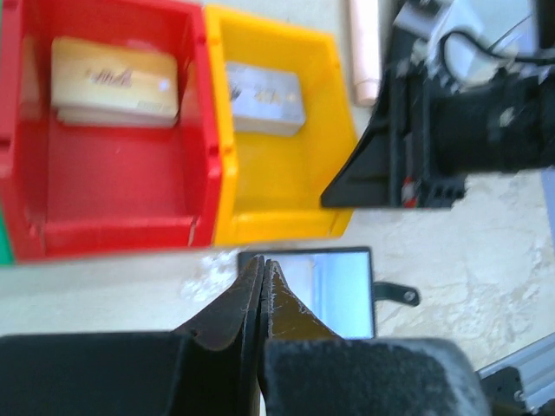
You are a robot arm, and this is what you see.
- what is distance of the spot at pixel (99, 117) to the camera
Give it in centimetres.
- 25.3 cm
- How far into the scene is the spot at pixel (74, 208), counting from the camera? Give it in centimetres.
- 24.4 cm
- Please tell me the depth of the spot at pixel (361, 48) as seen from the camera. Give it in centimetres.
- 38.8 cm
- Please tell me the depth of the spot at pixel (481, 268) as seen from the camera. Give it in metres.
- 0.474 m
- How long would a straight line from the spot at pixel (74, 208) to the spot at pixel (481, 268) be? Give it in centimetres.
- 49.7 cm
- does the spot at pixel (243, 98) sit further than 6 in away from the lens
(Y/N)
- Y
